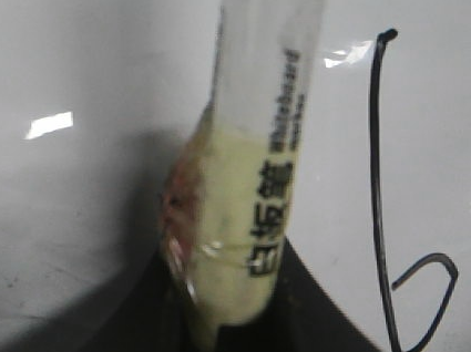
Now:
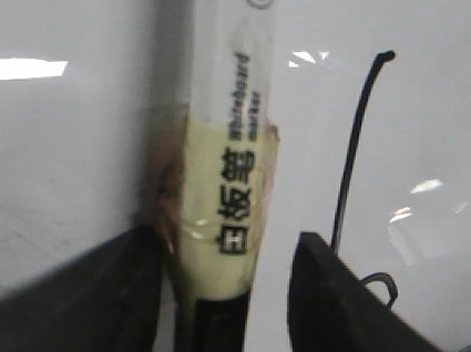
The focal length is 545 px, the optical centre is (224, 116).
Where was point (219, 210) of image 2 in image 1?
moved
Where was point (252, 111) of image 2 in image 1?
moved
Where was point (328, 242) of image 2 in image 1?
on the gripper
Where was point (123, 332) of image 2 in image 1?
on the gripper
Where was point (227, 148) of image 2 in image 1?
moved
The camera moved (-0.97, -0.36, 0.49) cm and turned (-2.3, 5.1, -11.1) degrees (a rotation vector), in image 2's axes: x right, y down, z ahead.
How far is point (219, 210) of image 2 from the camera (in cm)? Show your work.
In image 1: it moved, so can't triangulate
Depth ≈ 9.2 cm
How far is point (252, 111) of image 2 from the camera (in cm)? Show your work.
In image 1: it moved, so can't triangulate
Depth ≈ 9.0 cm
